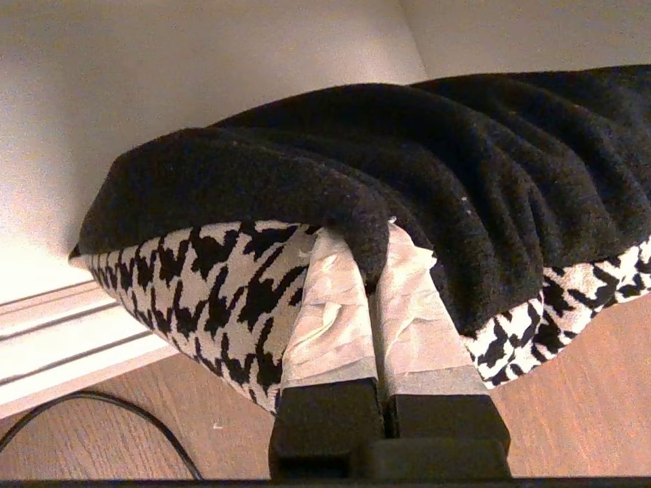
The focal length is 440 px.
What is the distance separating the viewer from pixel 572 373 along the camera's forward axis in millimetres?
976

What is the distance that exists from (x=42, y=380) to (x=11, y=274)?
10.9 cm

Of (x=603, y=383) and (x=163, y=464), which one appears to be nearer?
(x=163, y=464)

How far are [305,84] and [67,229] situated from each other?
1.282 ft

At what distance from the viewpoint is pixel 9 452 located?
44.6cm

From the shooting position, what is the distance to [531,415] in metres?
0.86

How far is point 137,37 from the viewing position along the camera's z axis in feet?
1.79

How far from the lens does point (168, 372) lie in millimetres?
543

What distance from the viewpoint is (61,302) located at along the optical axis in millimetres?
444

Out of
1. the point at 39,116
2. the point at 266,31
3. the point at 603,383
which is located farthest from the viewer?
the point at 603,383

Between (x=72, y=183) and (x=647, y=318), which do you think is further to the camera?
(x=647, y=318)

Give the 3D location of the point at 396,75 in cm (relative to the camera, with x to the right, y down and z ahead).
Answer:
(12.2, -29.1, 76.1)

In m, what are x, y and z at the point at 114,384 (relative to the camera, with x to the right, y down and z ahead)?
(-0.249, 0.166, 0.509)

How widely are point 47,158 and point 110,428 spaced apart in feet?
1.02

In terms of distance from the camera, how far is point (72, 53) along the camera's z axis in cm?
50.1

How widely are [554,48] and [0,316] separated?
0.71 metres

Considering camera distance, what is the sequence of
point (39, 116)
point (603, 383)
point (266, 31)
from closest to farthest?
point (39, 116), point (266, 31), point (603, 383)

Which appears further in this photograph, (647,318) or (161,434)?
(647,318)

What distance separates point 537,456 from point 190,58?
3.005 ft

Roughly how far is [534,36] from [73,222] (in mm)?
624

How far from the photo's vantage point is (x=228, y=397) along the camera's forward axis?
57.2cm

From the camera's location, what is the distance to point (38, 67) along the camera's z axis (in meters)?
0.48

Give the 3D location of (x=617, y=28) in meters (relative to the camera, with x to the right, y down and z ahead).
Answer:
(0.338, -0.250, 0.512)
